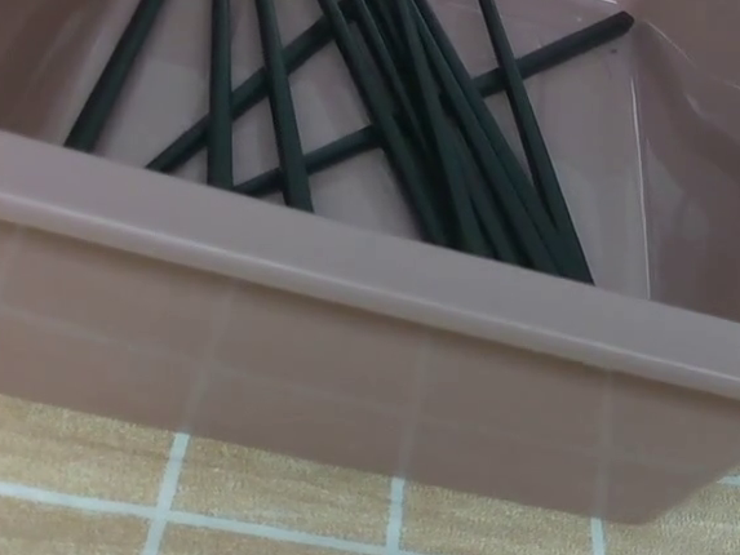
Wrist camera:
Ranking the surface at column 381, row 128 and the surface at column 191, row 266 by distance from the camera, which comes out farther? The surface at column 381, row 128.
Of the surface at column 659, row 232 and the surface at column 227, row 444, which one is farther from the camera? The surface at column 659, row 232.
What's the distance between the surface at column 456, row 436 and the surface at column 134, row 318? 7.0 cm.
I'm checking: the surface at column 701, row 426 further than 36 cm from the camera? Nope.
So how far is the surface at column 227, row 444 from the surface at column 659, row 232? 15.8 cm.
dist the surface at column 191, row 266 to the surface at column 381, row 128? 17.6 cm.
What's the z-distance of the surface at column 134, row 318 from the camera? 21.9 cm.
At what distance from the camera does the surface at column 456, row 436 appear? 24.3 cm.
